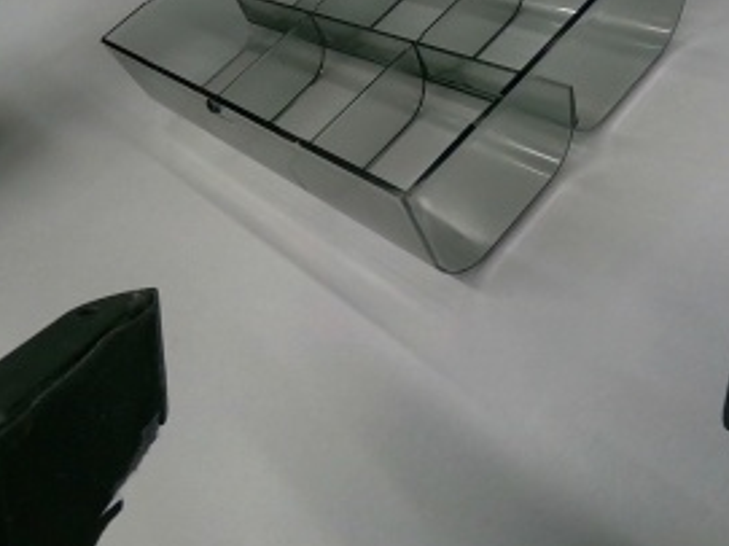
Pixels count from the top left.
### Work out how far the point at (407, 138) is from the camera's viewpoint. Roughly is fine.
~21 cm

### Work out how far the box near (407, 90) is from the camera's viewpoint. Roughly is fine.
~22 cm

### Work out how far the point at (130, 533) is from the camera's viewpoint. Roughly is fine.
~16 cm

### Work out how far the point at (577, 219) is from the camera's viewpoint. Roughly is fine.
~16 cm

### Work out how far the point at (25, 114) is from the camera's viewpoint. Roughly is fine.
~34 cm

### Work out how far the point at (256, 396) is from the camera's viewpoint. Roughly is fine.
~17 cm

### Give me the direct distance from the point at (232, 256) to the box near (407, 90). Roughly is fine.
~9 cm

